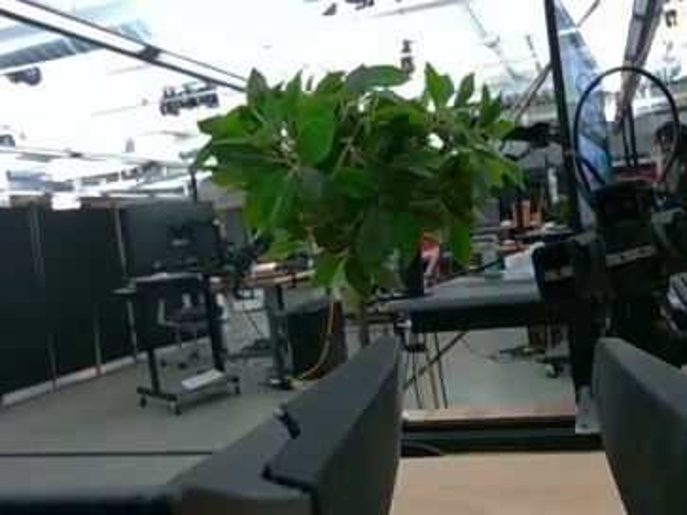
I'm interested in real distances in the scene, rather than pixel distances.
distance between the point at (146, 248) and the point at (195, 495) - 14.9 feet
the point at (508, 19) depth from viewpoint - 13.2 feet
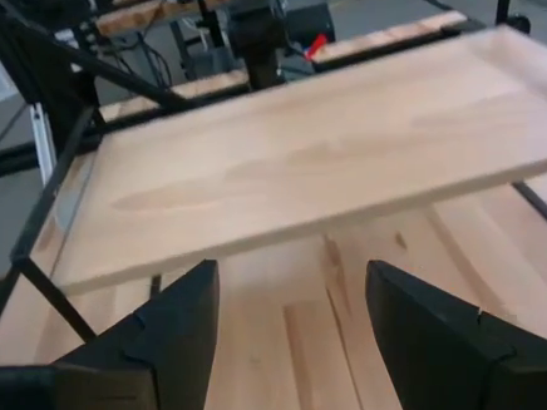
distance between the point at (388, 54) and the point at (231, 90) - 0.9 feet
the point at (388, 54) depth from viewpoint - 2.4 feet
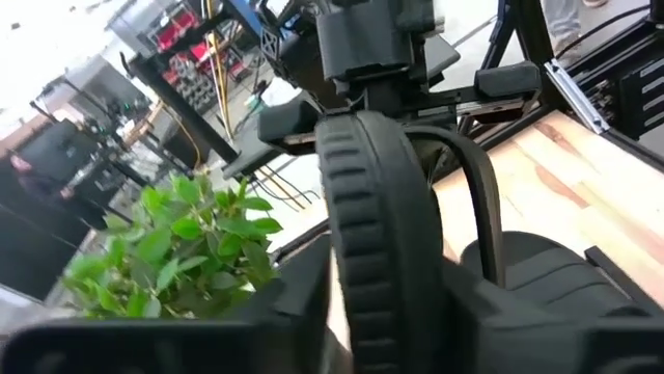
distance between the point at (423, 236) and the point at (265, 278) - 1.1 feet
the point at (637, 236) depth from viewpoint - 1.4 feet
